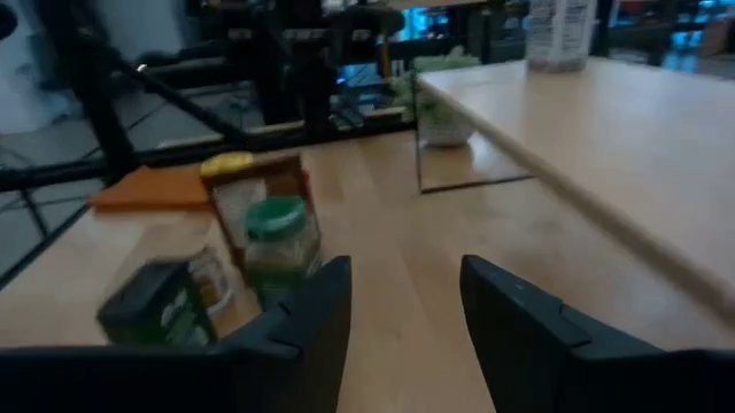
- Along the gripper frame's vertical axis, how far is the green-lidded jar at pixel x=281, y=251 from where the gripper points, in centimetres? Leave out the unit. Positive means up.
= -6.0
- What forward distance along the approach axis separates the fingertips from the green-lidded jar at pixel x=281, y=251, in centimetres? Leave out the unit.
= 12.9
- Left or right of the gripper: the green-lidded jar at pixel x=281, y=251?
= left
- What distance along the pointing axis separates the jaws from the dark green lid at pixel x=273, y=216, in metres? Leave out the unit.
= 0.135
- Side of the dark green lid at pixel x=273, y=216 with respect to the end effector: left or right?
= left
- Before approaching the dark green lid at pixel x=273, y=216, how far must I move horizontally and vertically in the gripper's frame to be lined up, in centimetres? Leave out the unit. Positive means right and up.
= -7.6, -3.7
